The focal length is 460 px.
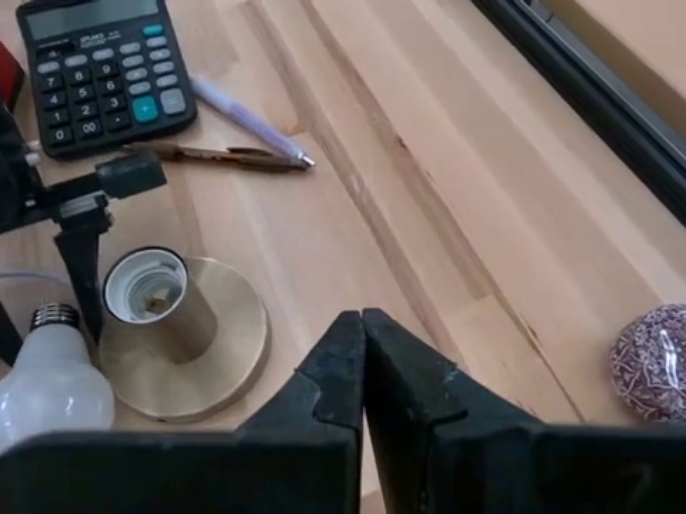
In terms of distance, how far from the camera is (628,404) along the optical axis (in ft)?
0.827

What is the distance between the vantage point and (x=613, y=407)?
0.262 meters

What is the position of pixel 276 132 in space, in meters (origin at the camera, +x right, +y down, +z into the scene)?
(-0.051, -0.094, 0.350)

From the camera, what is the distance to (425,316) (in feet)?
0.941

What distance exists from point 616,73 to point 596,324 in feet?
0.806

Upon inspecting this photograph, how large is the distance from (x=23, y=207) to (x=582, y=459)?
0.265m

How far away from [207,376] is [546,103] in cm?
32.7

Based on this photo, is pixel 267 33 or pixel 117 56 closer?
pixel 117 56

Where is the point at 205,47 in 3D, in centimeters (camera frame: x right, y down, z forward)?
(-12.4, -18.8, 41.0)

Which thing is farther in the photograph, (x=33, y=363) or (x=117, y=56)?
(x=117, y=56)

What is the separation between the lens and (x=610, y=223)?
322 mm

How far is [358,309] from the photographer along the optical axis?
0.288 meters

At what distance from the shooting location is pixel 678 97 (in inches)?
14.89

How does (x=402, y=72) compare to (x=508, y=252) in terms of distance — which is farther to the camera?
(x=402, y=72)

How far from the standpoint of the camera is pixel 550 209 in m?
0.327

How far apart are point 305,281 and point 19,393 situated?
0.532ft

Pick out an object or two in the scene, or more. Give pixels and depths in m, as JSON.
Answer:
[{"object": "pen", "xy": [250, 129], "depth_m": 0.353}, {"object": "calculator", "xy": [99, 72], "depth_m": 0.358}]

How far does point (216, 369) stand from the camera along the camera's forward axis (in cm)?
25.9
